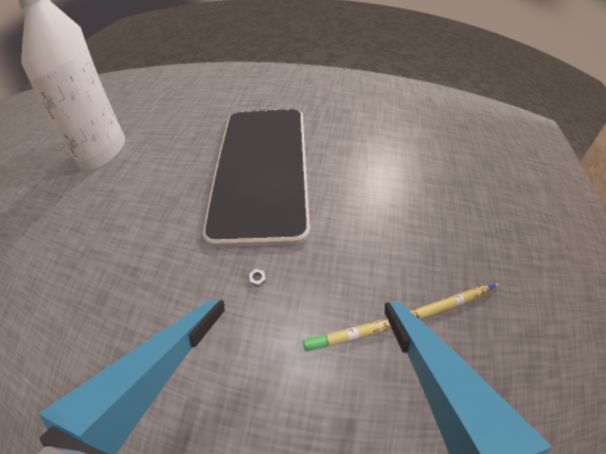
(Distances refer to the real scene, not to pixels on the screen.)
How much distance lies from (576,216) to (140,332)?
15.85 inches

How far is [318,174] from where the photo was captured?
240 mm

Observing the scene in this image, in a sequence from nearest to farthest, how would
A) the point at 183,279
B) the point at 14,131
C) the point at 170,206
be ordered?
the point at 183,279
the point at 170,206
the point at 14,131

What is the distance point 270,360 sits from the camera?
0.158 meters

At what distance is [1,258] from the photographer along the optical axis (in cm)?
19.1

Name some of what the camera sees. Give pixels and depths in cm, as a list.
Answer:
- nut (257,282): 18.1 cm
- phone (260,182): 22.4 cm
- bottle (67,82): 17.7 cm
- pen (384,324): 16.1 cm

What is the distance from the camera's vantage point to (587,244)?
0.192 metres

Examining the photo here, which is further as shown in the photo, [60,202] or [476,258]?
[60,202]

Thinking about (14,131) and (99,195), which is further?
(14,131)

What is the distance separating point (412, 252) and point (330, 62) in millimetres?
2143

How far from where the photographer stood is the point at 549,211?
0.710 ft

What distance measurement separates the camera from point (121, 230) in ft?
0.690

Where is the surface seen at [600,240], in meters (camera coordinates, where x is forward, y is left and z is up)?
(0.194, -0.309, -0.017)

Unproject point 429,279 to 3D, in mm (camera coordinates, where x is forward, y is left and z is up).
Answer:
(184, -85, -36)

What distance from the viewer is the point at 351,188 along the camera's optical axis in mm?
231

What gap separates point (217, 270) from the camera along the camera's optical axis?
19.1cm

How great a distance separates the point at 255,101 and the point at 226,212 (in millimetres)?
165

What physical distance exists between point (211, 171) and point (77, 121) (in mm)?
147
